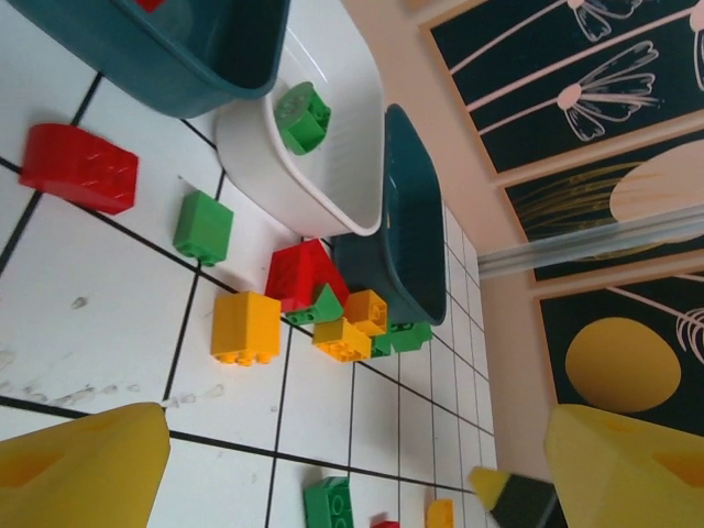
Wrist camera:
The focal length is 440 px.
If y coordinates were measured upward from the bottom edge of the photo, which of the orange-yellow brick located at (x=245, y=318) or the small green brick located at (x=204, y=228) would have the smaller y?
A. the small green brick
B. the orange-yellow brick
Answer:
B
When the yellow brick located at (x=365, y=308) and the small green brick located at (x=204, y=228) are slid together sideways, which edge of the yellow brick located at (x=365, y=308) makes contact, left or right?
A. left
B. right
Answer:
A
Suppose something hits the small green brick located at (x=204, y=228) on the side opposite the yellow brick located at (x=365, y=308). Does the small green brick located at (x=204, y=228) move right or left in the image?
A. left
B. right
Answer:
B
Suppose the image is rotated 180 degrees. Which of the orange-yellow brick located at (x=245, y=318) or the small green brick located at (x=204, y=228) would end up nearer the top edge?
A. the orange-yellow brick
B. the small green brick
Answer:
A
